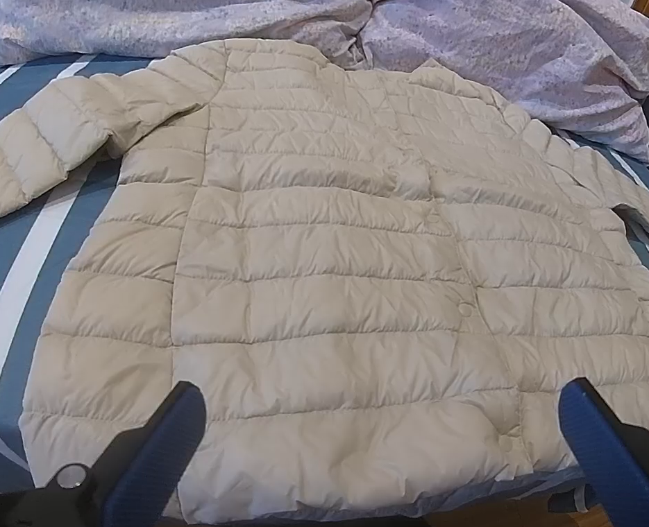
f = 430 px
Prompt: Estimate the distance between the camera and the surface at (594, 162). Reply in plain English.
Response: The surface at (594, 162) appears at a camera distance of 500 mm.

Prompt: How far into the scene is the surface at (433, 434), counting from the camera? Reply in plain English.
Response: The surface at (433, 434) is at a depth of 204 mm.

Prompt: From where the camera sits, does the surface at (616, 318) lie nearer than the surface at (175, 295)? Answer yes or no.
Response: No.

Prompt: Which of the surface at (147, 489) and the surface at (479, 428) is the camera farther from? Reply in plain English.
Response: In this photo, of the surface at (147, 489) and the surface at (479, 428), the more distant one is the surface at (479, 428).

Prompt: What's the distance from my viewpoint to the surface at (374, 467)? Reply in plain English.
Response: From the look of it, the surface at (374, 467) is 190 mm from the camera.

